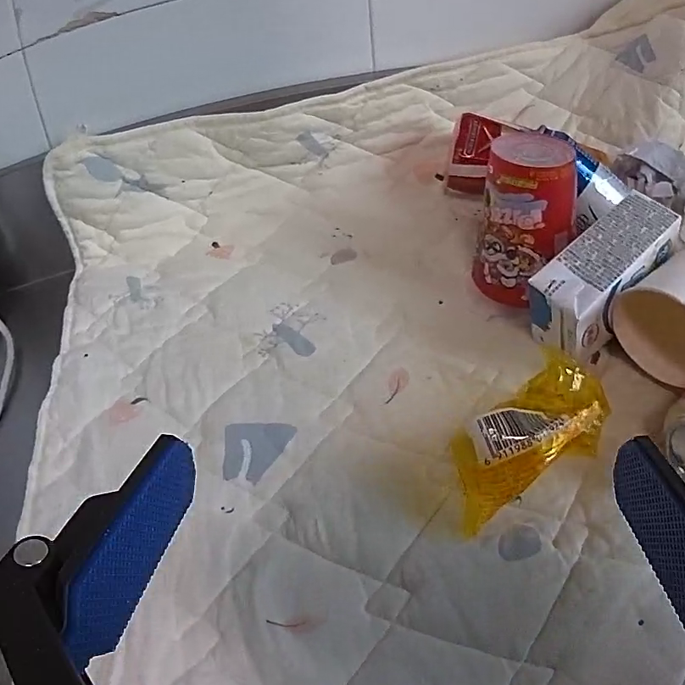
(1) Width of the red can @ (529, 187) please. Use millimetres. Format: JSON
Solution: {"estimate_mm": 58}
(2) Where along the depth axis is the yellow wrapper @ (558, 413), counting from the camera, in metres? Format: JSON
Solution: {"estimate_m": 0.248}
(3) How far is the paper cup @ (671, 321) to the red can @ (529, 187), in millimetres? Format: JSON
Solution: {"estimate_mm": 118}
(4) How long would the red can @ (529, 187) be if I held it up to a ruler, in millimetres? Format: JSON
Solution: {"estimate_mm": 118}
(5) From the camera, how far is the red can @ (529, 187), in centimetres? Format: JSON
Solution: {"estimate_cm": 30.9}
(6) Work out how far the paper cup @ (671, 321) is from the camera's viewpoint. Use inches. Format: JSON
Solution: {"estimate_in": 10.9}
